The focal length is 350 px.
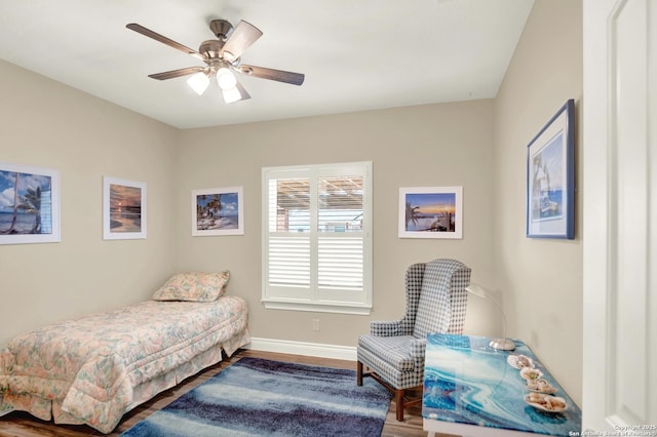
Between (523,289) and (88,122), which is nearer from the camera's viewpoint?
(523,289)

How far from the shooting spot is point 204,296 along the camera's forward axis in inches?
148

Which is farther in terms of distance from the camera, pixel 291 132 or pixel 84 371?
pixel 291 132

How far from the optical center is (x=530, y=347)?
2.02 metres

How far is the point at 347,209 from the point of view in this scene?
3719 millimetres

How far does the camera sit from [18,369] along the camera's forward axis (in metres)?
2.52

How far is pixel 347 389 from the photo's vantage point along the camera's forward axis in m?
2.99

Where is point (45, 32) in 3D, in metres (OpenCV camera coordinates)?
(-1.82, -1.20, 2.23)

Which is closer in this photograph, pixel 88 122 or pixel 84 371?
pixel 84 371

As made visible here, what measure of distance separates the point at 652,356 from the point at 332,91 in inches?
116

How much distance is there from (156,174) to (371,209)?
2528 millimetres

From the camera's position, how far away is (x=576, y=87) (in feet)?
4.45

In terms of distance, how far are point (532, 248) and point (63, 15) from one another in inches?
121

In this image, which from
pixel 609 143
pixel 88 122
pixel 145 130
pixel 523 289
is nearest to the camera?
pixel 609 143

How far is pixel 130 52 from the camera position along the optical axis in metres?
2.47

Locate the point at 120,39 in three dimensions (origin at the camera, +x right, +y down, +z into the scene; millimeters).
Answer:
(-1374, -1184, 2293)

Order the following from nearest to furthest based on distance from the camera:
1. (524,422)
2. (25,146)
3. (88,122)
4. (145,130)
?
(524,422) → (25,146) → (88,122) → (145,130)

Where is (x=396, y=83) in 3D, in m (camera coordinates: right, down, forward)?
(0.59, -1.17, 3.00)

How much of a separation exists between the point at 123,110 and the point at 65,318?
2090 millimetres

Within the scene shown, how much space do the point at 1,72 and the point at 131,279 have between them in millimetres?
2096

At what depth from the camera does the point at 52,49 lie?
2447mm

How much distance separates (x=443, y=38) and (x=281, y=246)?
2.58 m

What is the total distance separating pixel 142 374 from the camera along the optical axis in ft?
8.47
